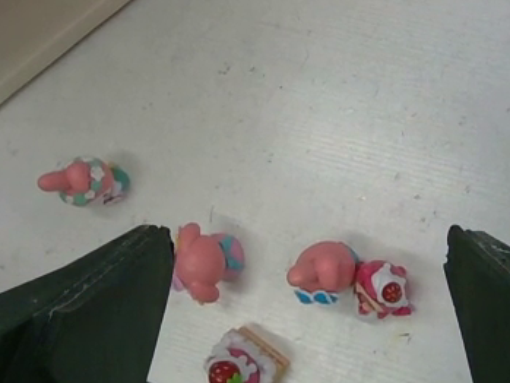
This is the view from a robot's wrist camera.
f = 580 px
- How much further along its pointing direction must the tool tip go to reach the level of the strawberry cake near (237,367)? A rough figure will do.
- 5 centimetres forward.
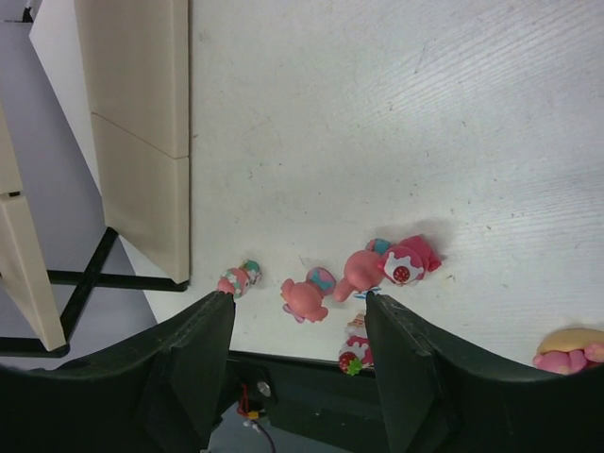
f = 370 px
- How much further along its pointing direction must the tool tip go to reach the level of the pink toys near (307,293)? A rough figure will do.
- 13 centimetres forward.
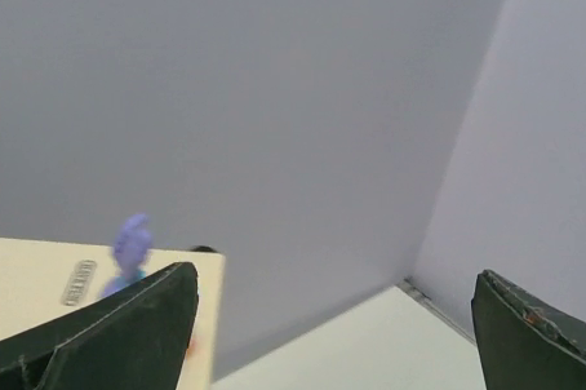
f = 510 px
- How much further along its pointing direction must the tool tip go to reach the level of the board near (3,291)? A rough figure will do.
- 8 centimetres forward.
